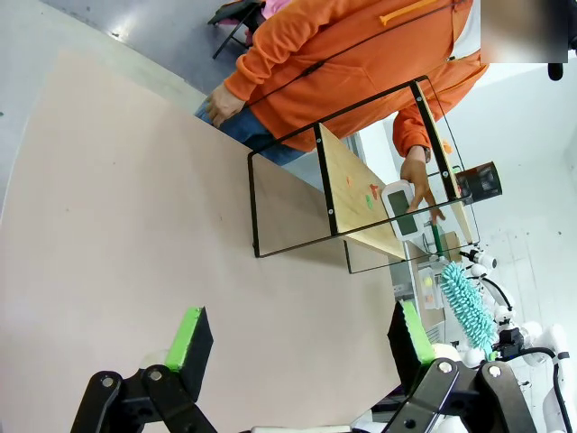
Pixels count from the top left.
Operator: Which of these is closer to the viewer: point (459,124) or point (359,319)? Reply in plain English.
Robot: Closer: point (359,319)
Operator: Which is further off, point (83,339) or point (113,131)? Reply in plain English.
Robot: Point (113,131) sits farther back.
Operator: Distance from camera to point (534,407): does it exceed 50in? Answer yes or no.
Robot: yes
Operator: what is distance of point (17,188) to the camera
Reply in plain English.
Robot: Looks like 9.8in.
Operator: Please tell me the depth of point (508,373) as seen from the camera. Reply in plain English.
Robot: It's roughly 3.5in from the lens.
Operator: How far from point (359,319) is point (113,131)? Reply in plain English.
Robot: 29.6in
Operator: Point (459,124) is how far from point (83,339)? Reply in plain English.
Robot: Straight line: 126.3in.
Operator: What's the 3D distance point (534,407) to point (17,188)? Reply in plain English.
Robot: About 175.6in, straight-line.
